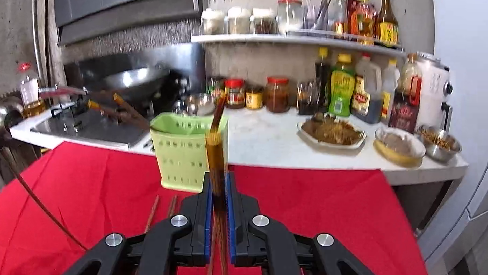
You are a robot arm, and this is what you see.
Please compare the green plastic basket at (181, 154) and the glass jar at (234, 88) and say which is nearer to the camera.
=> The green plastic basket.
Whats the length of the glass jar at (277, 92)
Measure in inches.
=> 5.4in.
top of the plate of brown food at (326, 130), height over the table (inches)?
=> 1.6in.
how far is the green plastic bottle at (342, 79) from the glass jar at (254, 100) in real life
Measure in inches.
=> 14.2in.
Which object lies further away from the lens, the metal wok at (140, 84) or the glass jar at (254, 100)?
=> The glass jar.
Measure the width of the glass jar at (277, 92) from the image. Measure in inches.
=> 3.7in.
